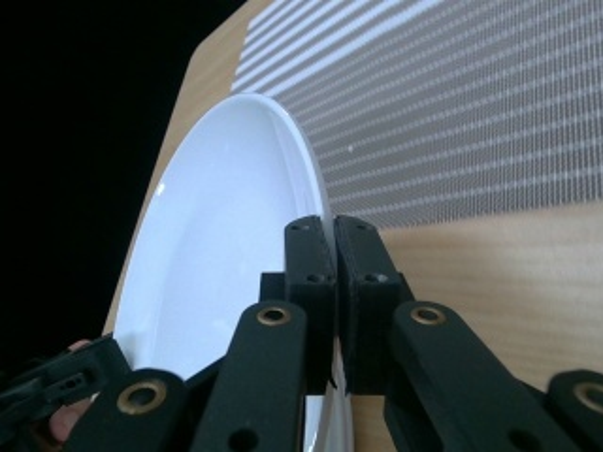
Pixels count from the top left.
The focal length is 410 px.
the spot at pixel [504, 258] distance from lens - 7.0 inches
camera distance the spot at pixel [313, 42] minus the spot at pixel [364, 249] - 10.9 inches
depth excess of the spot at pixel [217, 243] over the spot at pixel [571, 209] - 2.2 inches
